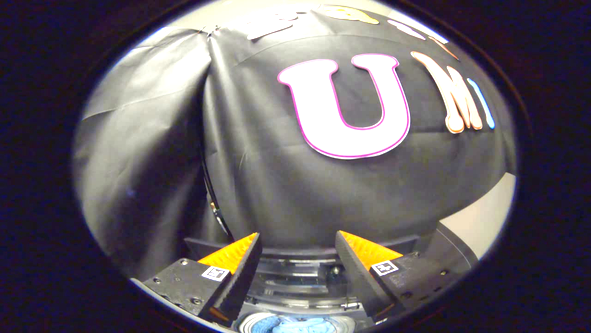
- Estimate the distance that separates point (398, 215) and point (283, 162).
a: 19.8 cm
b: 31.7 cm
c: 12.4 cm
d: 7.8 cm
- b
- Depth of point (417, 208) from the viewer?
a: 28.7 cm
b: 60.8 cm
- a
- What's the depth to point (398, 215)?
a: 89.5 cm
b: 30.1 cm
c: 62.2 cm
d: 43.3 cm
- b
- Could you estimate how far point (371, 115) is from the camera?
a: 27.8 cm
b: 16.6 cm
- a
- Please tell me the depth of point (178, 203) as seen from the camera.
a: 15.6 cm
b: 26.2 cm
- b
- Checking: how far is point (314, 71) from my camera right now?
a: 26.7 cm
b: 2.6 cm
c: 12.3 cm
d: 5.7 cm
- a
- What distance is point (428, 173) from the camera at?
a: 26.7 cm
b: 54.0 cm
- a
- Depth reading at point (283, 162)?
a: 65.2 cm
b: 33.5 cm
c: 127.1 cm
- b
